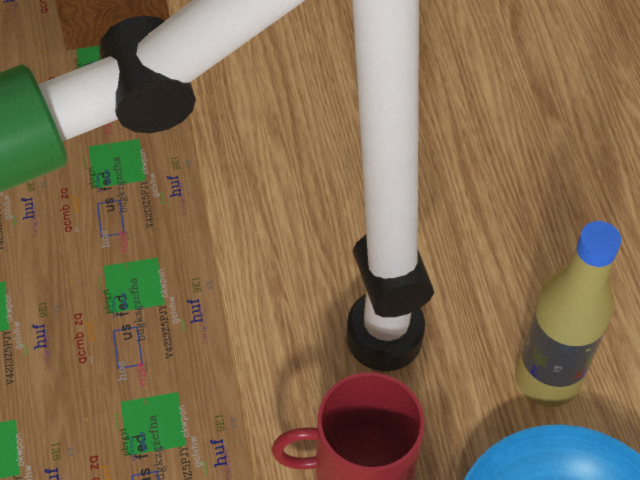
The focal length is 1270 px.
> Which is farther out, the bottle located at (569, 320) or the spot at (424, 103)?
the spot at (424, 103)
> Which is farther out, the mug located at (361, 431) or the spot at (174, 467)?
the spot at (174, 467)
> Which is farther out, the spot at (580, 61) or the spot at (613, 351)?
the spot at (580, 61)
> Which is farther out, the spot at (539, 343) or the spot at (151, 6)?
the spot at (151, 6)
> how far is it the mug located at (361, 431) to the spot at (174, 467)
969 mm
> Work out how far the spot at (525, 472) is from the camera's viewpoint.
1072 mm
